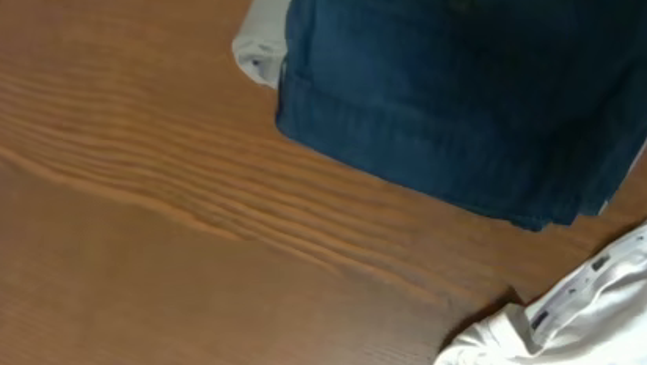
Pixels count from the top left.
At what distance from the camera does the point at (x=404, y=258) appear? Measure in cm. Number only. 36
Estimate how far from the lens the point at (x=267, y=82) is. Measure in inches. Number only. 15
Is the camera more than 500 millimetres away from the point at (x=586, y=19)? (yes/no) No
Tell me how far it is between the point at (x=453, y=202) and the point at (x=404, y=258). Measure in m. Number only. 0.07
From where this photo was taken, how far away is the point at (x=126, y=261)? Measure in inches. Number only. 17
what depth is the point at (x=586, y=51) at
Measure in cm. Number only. 28
